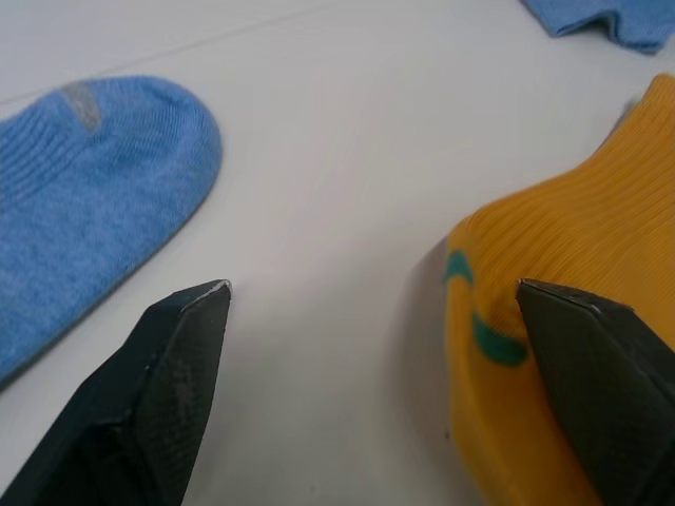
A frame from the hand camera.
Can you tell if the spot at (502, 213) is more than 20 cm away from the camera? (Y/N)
N.
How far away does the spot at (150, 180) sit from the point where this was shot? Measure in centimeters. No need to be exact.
13 cm.
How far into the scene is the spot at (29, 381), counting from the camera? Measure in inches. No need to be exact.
4 in.
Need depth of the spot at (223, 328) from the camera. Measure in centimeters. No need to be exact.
9 cm.
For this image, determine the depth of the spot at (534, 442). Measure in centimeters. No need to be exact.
8 cm.
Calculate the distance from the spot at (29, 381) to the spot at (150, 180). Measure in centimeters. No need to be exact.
6 cm.
